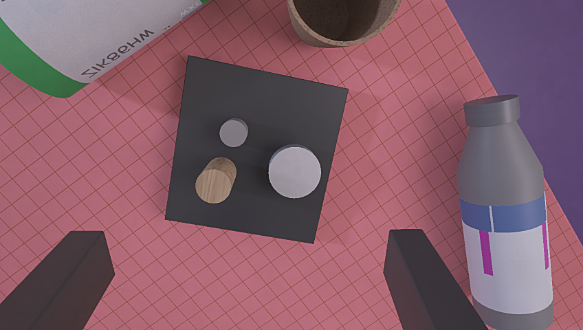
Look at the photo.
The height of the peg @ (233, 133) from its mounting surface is 0.016 meters.
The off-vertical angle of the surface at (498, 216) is 55 degrees.
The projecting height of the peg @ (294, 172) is 0.012 meters.
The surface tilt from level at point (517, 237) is 14 degrees.
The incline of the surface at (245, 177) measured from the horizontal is 0 degrees.
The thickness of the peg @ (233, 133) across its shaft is 0.016 meters.
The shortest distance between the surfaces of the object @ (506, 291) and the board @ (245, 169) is 0.072 meters.
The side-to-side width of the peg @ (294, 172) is 0.032 meters.
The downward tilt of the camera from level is 78 degrees.
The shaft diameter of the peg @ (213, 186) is 0.019 meters.
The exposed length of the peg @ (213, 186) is 0.036 meters.
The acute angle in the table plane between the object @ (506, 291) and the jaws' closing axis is 77 degrees.
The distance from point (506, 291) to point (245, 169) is 0.182 meters.
